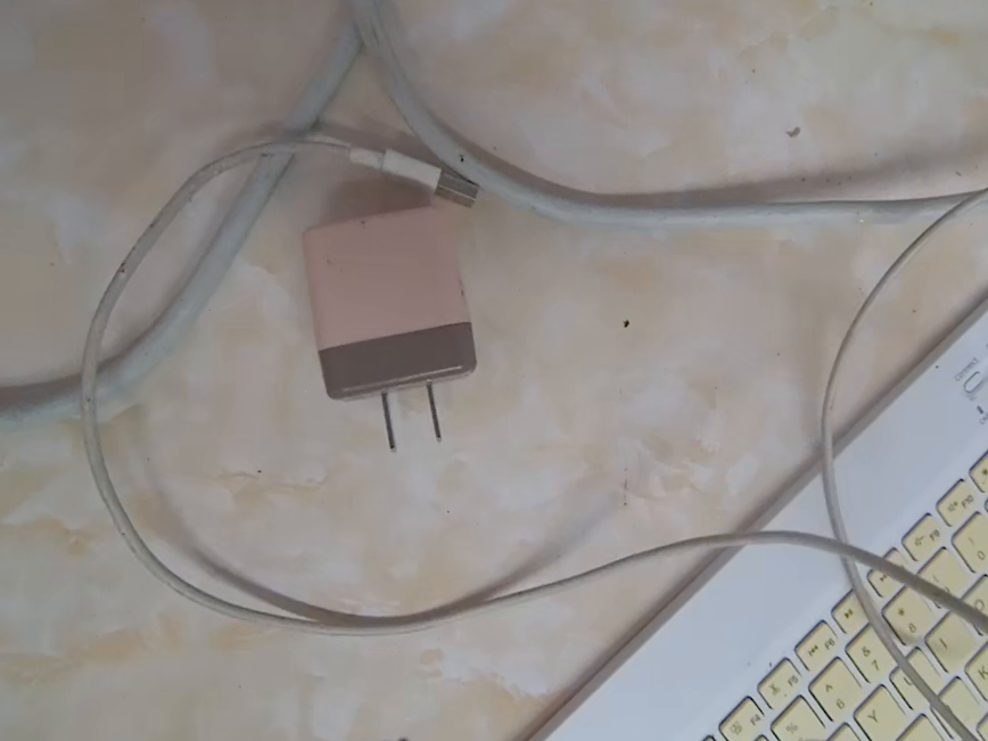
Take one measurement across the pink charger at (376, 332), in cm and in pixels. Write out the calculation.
Physical span: about 4.0 cm
Edge pixels: (317, 343), (468, 316)
Apparent span = sqrt((468 - 317)^2 + (343 - 316)^2) = 153 px
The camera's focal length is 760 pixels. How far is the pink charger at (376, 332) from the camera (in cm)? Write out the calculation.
Depth = focal length * physical span / apparent span = 760 * 4.0 / 153 = 19.9 cm
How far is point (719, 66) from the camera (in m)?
0.253
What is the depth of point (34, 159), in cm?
21.5
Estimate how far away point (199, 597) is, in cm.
21.9
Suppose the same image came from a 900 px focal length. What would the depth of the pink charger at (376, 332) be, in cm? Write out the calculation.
Depth = focal length * physical span / apparent span = 900 * 4.0 / 153 = 23.5 cm
